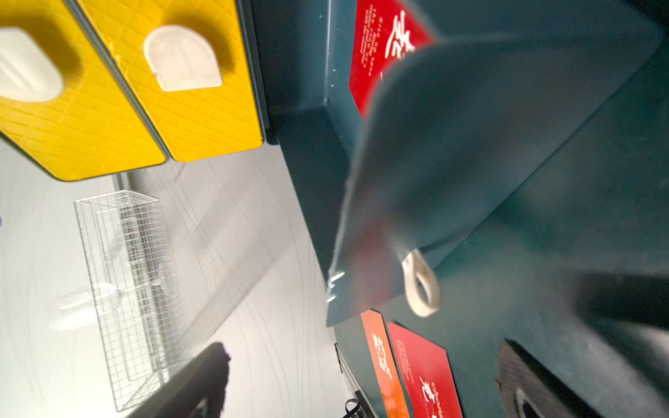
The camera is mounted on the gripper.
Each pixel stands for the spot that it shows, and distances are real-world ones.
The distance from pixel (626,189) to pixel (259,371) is 808 mm.
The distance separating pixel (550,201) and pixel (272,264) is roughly 727 mm.
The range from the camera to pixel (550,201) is 91 mm.
